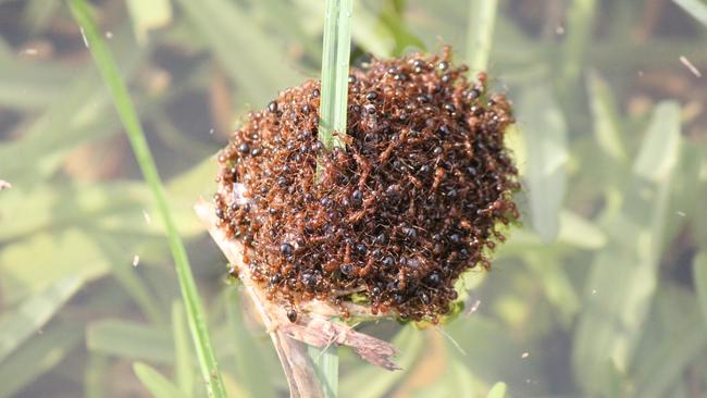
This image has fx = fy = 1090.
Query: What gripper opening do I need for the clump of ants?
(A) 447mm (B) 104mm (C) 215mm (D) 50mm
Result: D
